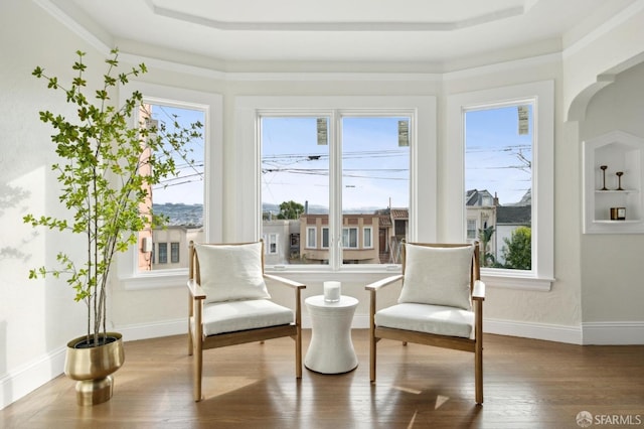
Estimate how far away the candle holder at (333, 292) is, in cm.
279.5
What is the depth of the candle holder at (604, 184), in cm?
327.1
